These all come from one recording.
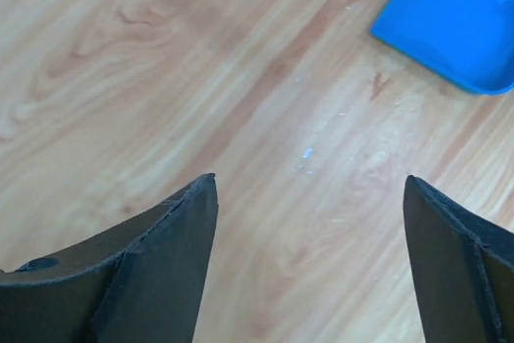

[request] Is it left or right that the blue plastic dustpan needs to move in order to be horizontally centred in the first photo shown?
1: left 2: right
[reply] 1
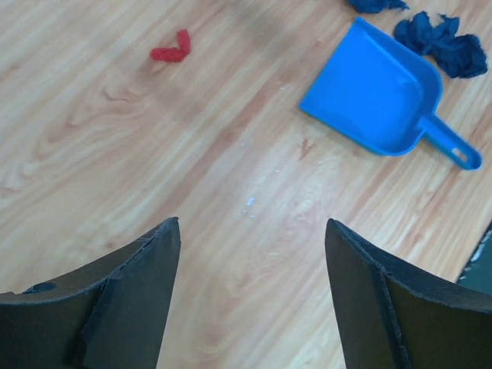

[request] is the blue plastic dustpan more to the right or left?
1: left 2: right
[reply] 2
